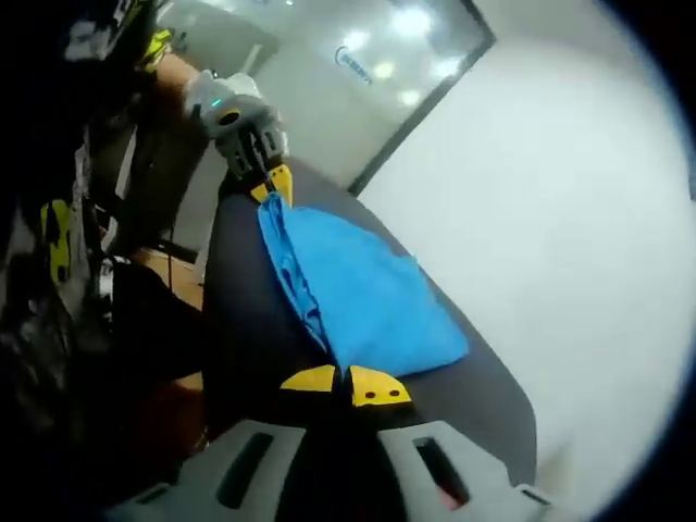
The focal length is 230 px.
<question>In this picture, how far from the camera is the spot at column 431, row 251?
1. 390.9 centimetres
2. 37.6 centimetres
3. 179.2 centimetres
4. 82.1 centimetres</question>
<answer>4</answer>
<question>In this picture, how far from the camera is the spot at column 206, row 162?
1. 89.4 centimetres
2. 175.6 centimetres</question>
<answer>1</answer>
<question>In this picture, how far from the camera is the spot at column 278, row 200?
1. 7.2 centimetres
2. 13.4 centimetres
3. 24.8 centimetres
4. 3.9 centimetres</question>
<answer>3</answer>
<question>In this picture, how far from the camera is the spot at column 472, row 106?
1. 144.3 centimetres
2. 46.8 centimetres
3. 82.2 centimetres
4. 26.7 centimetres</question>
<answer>3</answer>
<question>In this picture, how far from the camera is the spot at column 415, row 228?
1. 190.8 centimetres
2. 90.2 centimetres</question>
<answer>2</answer>
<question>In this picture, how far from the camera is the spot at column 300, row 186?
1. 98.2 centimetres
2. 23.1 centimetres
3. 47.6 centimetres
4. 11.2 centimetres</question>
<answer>3</answer>
